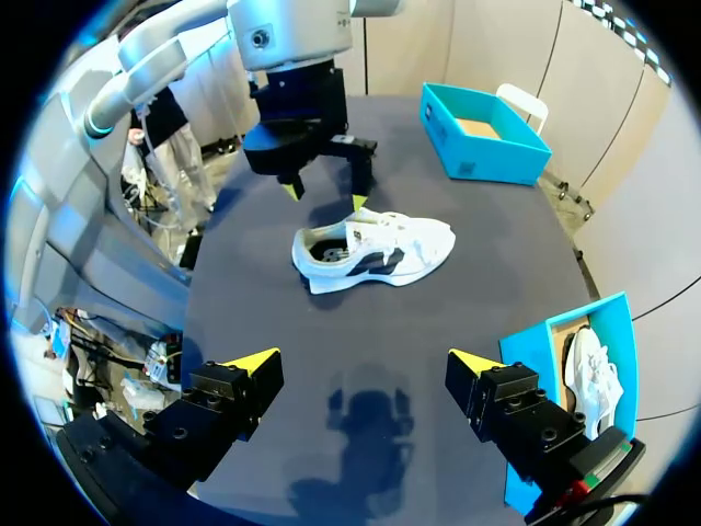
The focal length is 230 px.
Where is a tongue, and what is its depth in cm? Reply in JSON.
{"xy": [360, 232], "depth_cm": 34.7}
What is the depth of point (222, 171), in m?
1.754
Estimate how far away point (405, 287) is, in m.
0.415
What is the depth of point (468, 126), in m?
0.664
